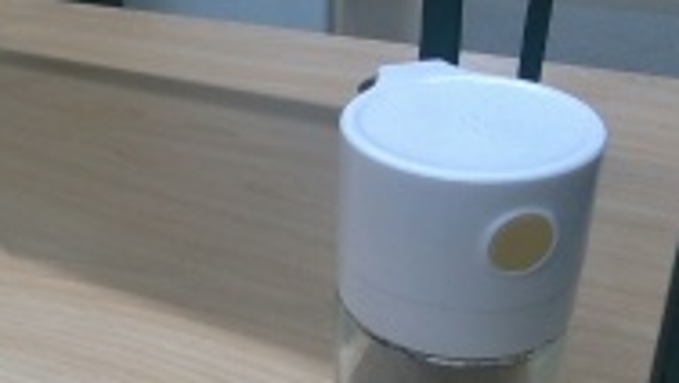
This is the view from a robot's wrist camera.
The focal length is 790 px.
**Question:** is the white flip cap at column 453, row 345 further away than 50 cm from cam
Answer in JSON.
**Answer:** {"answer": false}

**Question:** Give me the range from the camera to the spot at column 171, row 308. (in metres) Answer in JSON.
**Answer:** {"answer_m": 0.410}

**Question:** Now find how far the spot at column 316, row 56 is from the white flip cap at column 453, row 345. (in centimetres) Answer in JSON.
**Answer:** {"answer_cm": 55.0}

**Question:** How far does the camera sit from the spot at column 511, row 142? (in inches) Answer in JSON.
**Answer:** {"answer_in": 8.8}

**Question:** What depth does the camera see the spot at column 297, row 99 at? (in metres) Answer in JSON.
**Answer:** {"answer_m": 0.659}

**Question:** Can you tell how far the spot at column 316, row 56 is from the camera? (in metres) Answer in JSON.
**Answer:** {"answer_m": 0.751}

